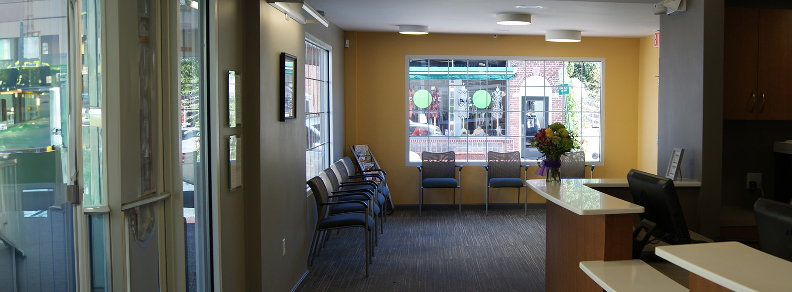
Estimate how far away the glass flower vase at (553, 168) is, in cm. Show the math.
Edge pixels: (553, 155), (553, 182)
Physical size ≈ 19.3 cm
Size in pixels = 182 - 155 = 27 px
Focal length ≈ 530 px
Distance from the camera = focal length · physical size / size in pixels = 530 · 19.3 / 27 = 378.9 cm
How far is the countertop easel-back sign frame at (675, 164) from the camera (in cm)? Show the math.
Edge pixels: (680, 148), (670, 179)
Physical size ≈ 23.8 cm
Size in pixels = √((680 - 670)² + (179 - 148)²) = 33 px
Distance from the camera = focal length · physical size / size in pixels = 530 · 23.8 / 33 = 382.2 cm
